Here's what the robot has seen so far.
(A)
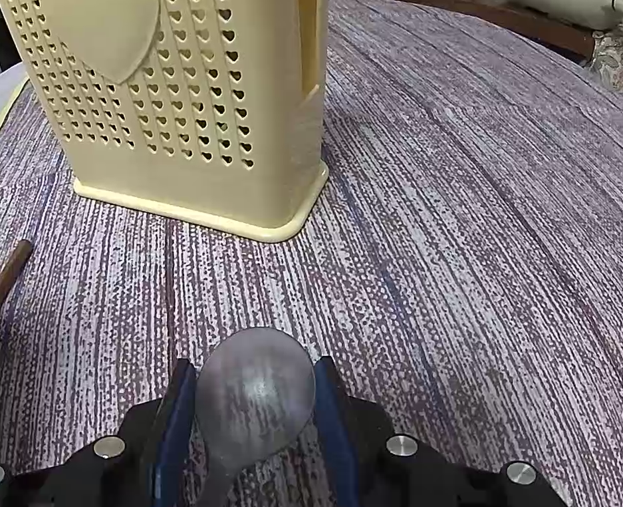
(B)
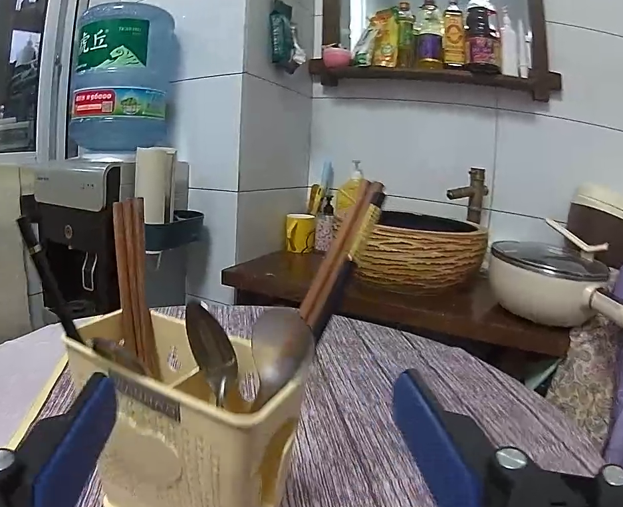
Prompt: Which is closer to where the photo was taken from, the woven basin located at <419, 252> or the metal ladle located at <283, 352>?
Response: the metal ladle

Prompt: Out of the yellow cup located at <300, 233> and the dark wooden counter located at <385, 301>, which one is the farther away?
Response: the yellow cup

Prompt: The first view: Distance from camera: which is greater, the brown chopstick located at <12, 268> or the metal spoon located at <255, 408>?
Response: the brown chopstick

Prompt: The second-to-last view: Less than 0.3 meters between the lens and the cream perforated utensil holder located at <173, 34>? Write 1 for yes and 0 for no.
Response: 1

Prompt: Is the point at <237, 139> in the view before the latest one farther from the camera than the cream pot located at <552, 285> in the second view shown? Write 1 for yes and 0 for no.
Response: 0

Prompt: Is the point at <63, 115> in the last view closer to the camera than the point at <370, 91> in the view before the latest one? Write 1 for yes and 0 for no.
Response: 0

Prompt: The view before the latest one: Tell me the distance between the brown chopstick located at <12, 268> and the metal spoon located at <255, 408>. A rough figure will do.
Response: 0.14 meters

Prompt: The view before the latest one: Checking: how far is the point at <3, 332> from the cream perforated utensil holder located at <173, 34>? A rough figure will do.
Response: 0.14 meters

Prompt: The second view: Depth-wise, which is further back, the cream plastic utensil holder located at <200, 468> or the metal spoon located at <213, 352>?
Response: the metal spoon

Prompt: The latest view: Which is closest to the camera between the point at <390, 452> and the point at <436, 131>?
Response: the point at <390, 452>

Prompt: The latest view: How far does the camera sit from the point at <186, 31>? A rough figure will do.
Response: 0.95 meters

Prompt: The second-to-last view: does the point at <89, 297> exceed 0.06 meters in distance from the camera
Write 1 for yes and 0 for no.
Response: 1

